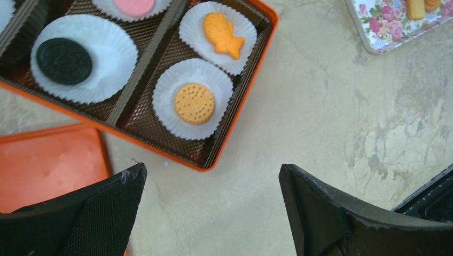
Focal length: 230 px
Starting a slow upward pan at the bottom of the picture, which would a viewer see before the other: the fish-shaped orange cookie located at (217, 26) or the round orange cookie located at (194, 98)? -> The round orange cookie
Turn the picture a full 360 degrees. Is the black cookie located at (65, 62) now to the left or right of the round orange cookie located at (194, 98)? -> Left
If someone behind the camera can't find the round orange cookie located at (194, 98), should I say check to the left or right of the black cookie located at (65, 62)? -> Right
